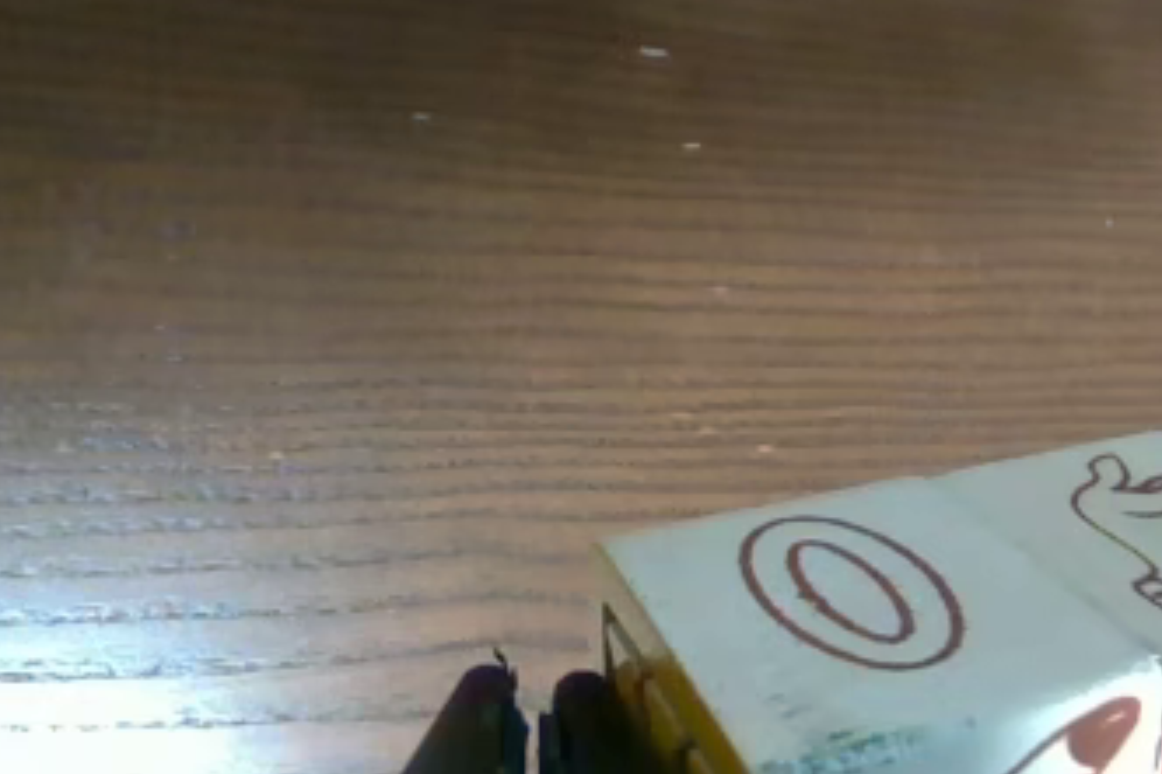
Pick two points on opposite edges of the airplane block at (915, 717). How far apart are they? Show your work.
Physical size ≈ 3.7 cm
Endpoints: (645, 723), (1159, 713)
Size in pixels = √((1159 - 645)² + (723 - 713)²) = 514 px
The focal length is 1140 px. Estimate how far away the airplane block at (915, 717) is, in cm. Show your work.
Depth = focal length · physical size / size in pixels = 1140 · 3.7 / 514 = 8.2 cm
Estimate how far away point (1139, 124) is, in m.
0.251
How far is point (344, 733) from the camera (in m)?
0.186
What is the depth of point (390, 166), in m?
0.182
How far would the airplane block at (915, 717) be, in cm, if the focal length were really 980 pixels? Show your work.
Depth = focal length · physical size / size in pixels = 980 · 3.7 / 514 = 7.1 cm
